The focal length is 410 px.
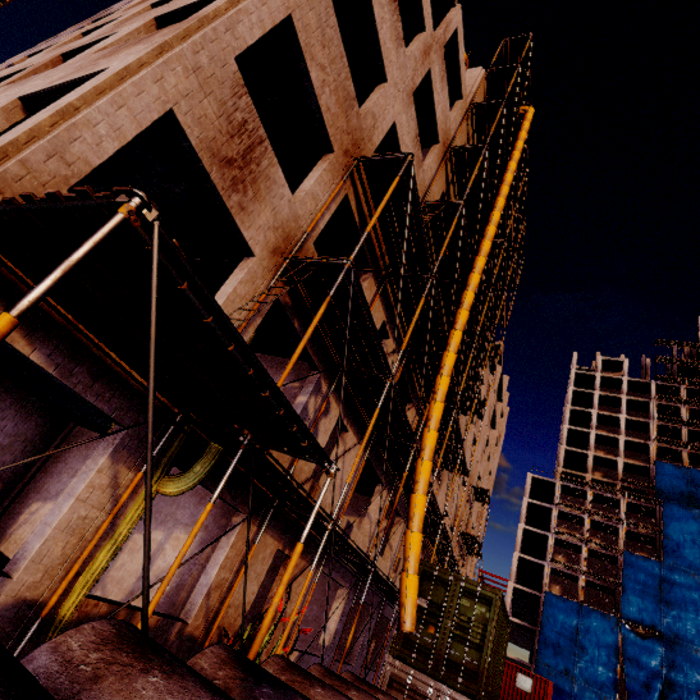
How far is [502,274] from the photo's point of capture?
25.4 m

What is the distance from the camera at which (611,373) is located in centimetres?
8024

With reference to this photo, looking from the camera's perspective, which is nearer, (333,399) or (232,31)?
(232,31)

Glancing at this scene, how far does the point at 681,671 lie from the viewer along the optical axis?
46.3m

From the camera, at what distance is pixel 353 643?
695 inches

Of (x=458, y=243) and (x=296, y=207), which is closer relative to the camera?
(x=296, y=207)

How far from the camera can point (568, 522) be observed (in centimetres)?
6303

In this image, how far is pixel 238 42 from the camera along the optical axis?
704 centimetres

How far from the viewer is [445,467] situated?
992 inches

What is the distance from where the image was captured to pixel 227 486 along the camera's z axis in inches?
332

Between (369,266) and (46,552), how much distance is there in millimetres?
10458

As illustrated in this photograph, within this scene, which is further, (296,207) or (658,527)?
(658,527)

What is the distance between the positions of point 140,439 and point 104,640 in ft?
15.3

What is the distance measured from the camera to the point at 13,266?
458 centimetres

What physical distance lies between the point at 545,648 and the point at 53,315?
63818 millimetres

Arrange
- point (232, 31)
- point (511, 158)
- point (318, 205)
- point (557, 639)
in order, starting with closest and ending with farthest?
point (232, 31)
point (318, 205)
point (511, 158)
point (557, 639)

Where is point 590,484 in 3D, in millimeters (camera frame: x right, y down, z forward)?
(34637, 19366, 60972)

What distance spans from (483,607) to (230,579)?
7.18 metres

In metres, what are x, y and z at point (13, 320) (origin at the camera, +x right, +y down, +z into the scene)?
(-1.67, -0.15, 1.96)

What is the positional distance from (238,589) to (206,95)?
9.98 m

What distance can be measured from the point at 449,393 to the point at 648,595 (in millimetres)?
52841

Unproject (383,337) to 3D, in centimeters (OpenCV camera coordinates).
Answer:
(121, -50, 1546)

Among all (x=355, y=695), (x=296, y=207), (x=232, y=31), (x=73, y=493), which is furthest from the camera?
(x=296, y=207)
